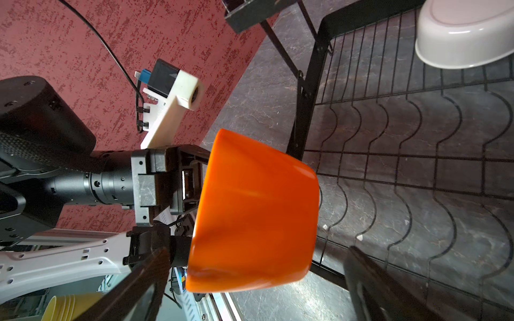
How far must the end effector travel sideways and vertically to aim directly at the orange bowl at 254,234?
0.1 centimetres to the right; 0.4 centimetres up.
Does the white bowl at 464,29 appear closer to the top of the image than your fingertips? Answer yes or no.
Yes.
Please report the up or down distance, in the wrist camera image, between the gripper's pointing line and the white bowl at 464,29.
11.4 centimetres up.
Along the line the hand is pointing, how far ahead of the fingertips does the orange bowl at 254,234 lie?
Approx. 1.1 centimetres.
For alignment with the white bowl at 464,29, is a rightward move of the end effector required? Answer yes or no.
Yes.
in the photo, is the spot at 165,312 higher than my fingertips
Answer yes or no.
No.
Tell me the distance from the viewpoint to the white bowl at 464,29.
Approx. 19.6 centimetres.
